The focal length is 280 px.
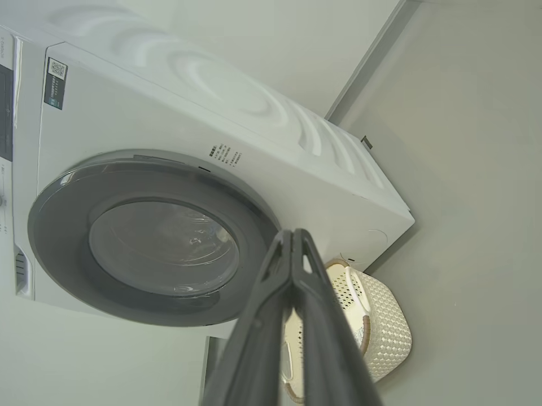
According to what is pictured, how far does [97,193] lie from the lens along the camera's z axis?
18.78 inches

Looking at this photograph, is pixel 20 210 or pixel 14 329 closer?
pixel 20 210

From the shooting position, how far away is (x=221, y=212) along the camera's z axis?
0.501 metres

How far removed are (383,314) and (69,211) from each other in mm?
583

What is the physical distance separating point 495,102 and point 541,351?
45.6cm

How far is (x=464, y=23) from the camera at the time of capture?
2.228ft

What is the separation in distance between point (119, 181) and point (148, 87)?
0.154 meters

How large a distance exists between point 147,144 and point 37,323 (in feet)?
3.997

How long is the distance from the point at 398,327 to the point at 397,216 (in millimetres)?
215

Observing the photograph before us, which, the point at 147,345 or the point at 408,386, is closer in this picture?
the point at 408,386

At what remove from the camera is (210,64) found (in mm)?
612

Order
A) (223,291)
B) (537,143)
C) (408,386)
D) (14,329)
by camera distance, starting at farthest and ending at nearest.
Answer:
1. (14,329)
2. (223,291)
3. (408,386)
4. (537,143)

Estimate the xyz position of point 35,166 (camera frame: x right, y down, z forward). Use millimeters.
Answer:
(-358, -57, 446)

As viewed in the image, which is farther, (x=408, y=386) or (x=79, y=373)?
(x=79, y=373)

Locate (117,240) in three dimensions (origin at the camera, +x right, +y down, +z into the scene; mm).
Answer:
(-320, 78, 608)

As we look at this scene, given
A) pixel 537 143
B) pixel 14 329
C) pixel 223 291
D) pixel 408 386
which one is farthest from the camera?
pixel 14 329

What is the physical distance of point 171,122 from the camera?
413mm

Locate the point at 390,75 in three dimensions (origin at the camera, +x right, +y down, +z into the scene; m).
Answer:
(0.414, -0.443, 0.924)

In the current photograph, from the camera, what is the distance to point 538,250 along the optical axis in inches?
14.65

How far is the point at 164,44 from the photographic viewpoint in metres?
0.550

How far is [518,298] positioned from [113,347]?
146.0 cm

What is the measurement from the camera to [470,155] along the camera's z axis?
0.536 metres

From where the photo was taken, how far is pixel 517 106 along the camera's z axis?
476mm
